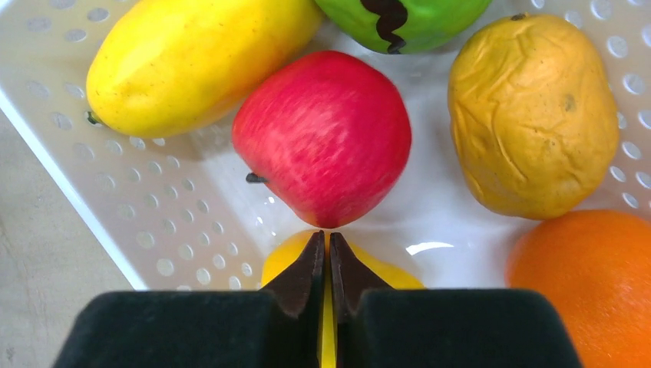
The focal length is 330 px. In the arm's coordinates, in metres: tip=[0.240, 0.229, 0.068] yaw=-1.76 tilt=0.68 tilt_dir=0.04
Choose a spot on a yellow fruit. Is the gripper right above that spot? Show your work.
Yellow fruit: pixel (532, 106)
Where the gripper would land: (344, 217)
Gap right in the picture ≈ 0.074 m
Gap up in the picture ≈ 0.059 m
Picture right, in the arm's axes = (cos(yaw), sin(yaw)) = (cos(-1.76), sin(-1.76)) = (-0.188, -0.982)
Picture up, in the arm's axes = (-sin(yaw), cos(yaw)) = (0.982, -0.188)
Move = gap right × picture right + gap up × picture up = 0.074 × (-0.188, -0.982) + 0.059 × (0.982, -0.188) = (0.044, -0.084) m
Goal = tip + move = (0.240, 0.229) + (0.044, -0.084) = (0.284, 0.145) m
Distance to move = √(0.044² + (-0.084)²) = 0.095 m
Lined up (within 0.02 m)? 0.095 ≥ 0.02, so no
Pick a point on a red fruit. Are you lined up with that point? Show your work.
Red fruit: pixel (322, 129)
Where the gripper would land: (344, 217)
Gap right in the picture ≈ 0.004 m
Gap up in the picture ≈ 0.051 m
Picture right, in the arm's axes = (cos(yaw), sin(yaw)) = (cos(-1.76), sin(-1.76)) = (-0.188, -0.982)
Picture up, in the arm's axes = (-sin(yaw), cos(yaw)) = (0.982, -0.188)
Move = gap right × picture right + gap up × picture up = 0.004 × (-0.188, -0.982) + 0.051 × (0.982, -0.188) = (0.049, -0.014) m
Goal = tip + move = (0.240, 0.229) + (0.049, -0.014) = (0.289, 0.215) m
Distance to move = √(0.049² + (-0.014)²) = 0.051 m
Lined up (within 0.02 m)? 0.051 ≥ 0.02, so no
